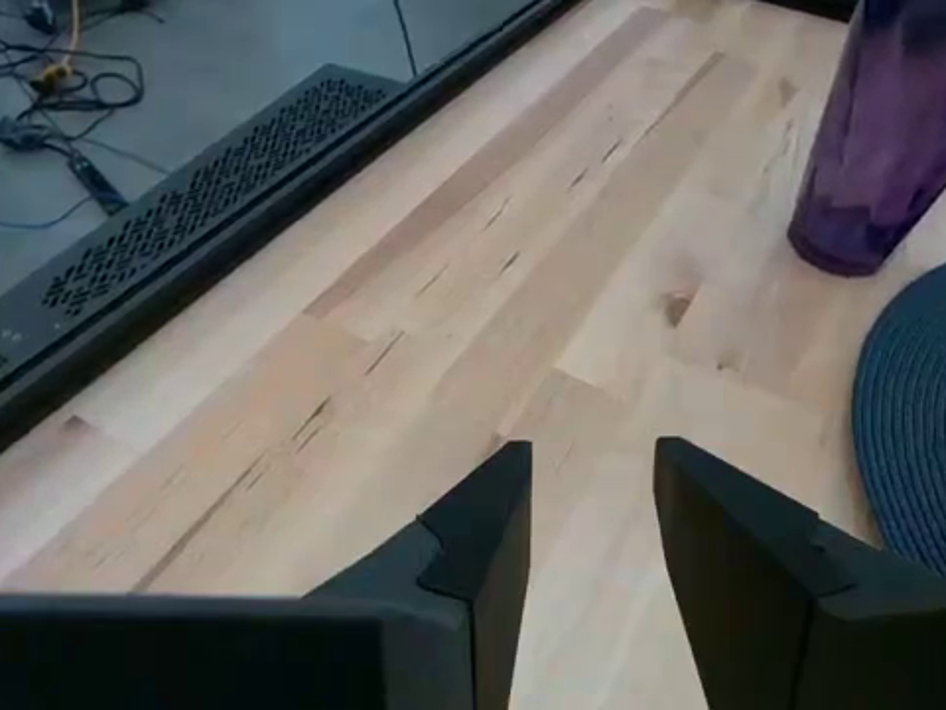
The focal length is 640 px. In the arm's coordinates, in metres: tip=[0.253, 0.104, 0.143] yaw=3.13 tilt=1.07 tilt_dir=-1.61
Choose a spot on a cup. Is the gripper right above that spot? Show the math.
Cup: at (943, 58)
Going straight down, the gripper lands at: (548, 703)
Gap right in the picture ~ 0.162 m
Gap up in the picture ~ 0.214 m
Picture right, in the arm's axes = (cos(yaw), sin(yaw)) = (cos(3.13), sin(3.13)) = (-1.000, 0.012)
Picture up, in the arm's axes = (-sin(yaw), cos(yaw)) = (-0.012, -1.000)
Move = gap right * picture right + gap up * picture up = 0.162 * (-1.000, 0.012) + 0.214 * (-0.012, -1.000) = (-0.165, -0.212) m
Target = tip + move = (0.253, 0.104) + (-0.165, -0.212) = (0.088, -0.108) m
Distance to move = sqrt((-0.165)**2 + (-0.212)**2) = 0.269 m
Lined up (within 0.02 m)? 0.269 >= 0.02, so no
